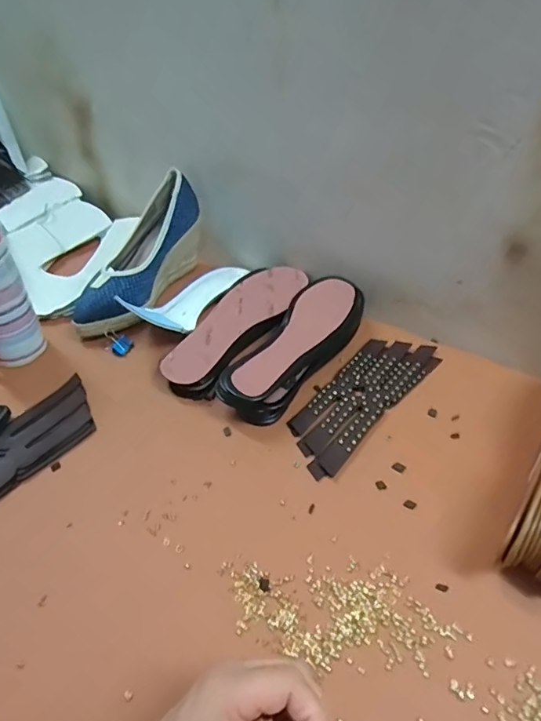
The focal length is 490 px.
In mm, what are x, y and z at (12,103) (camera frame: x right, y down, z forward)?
(-383, -376, 744)

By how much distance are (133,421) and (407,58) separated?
430 millimetres

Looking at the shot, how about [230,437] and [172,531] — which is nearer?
[172,531]

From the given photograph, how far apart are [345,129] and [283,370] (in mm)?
256

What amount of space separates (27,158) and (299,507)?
73.5cm

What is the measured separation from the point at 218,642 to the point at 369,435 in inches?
9.41

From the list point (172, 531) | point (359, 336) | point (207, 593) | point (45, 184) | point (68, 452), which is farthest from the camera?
point (45, 184)

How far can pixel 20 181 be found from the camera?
769mm

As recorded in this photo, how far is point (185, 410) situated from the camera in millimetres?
523

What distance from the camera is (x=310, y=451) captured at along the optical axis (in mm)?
479

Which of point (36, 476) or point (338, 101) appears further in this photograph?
point (338, 101)

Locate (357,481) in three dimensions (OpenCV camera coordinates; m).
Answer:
(0.082, 0.115, 0.453)

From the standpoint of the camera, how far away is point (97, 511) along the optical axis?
42.6 centimetres

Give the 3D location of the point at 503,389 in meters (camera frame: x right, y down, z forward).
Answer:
(0.253, 0.034, 0.538)

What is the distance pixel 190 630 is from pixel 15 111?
776 millimetres

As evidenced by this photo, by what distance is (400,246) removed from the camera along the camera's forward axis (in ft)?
1.881

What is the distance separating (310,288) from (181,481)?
278 mm

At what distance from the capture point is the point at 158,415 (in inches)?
19.97

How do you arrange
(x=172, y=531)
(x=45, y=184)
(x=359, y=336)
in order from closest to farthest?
(x=172, y=531), (x=359, y=336), (x=45, y=184)

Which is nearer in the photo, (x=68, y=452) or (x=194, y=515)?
(x=194, y=515)

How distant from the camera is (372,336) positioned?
59.4 cm

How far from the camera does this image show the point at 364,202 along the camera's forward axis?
0.560 m

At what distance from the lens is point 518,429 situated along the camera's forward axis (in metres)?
0.495
